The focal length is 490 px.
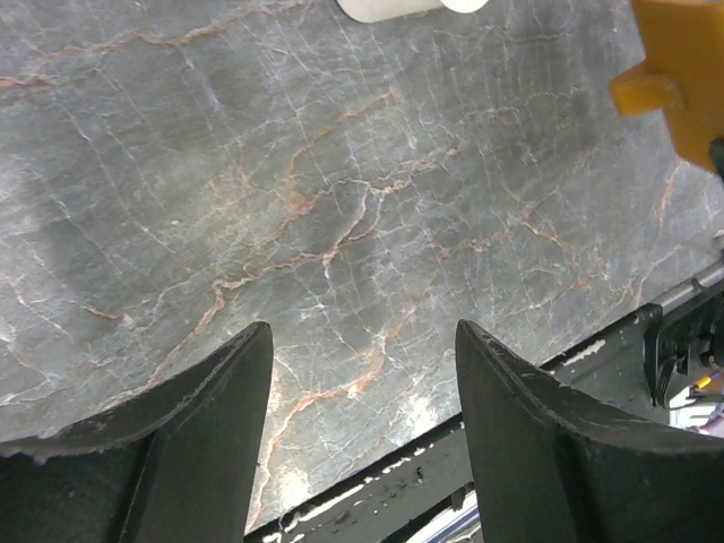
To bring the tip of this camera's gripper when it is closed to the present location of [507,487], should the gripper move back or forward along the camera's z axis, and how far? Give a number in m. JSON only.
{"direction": "back", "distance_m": 0.055}

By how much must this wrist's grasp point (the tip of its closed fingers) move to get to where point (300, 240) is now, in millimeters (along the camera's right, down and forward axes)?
(-26, -32, 57)

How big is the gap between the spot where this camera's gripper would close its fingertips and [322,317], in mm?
71

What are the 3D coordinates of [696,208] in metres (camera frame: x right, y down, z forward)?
(0.268, -0.050, 0.386)

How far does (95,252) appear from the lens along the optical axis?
0.546 feet

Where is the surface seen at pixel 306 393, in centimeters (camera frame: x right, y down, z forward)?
(-2.5, 5.4, 21.9)

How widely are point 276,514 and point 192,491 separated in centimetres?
15.7

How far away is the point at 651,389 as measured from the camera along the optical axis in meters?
0.384

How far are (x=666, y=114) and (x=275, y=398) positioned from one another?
258 millimetres

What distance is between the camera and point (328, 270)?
21.6 cm

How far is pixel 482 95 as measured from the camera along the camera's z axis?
0.248 meters

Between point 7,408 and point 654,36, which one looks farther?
point 654,36

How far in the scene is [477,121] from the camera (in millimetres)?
249

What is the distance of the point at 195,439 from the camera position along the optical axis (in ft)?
0.270

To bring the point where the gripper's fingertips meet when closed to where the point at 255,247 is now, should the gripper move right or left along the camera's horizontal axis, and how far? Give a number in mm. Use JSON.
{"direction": "left", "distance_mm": 43}

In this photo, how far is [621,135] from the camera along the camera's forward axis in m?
0.317

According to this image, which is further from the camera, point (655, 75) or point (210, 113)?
point (655, 75)

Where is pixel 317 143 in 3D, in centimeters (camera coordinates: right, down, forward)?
(-1.9, -5.3, 20.3)

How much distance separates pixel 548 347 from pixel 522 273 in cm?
5.9

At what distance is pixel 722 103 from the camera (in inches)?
8.79

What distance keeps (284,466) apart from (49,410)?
97 mm

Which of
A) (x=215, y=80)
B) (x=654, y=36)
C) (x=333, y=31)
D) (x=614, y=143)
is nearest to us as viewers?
(x=215, y=80)

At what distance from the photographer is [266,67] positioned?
0.188 meters

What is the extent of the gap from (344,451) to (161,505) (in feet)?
0.577

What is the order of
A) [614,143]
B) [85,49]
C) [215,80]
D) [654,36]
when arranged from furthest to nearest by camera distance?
[614,143]
[654,36]
[215,80]
[85,49]

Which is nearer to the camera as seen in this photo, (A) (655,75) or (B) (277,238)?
(B) (277,238)

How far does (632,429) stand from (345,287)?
0.159 meters
